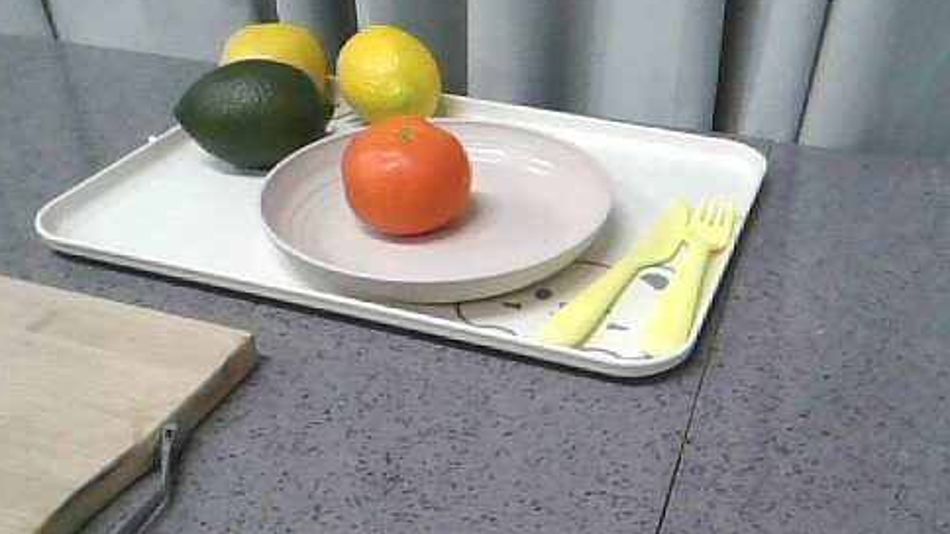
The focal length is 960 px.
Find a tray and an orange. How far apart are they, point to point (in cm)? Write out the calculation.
Tray: pixel (167, 211), depth ≈ 57.4 cm
Orange: pixel (407, 165), depth ≈ 51.8 cm
Difference across the image ≈ 15.1 cm
Depth difference = 57.4 - 51.8 = 5.6 cm
Distance = √(difference across the image² + depth difference²) = √(15.1² + 5.6²) = 16.1 cm
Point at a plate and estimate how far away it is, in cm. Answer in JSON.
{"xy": [542, 199], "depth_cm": 59.0}
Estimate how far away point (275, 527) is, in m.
0.38
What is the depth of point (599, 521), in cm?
38.6
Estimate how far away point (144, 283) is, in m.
0.52
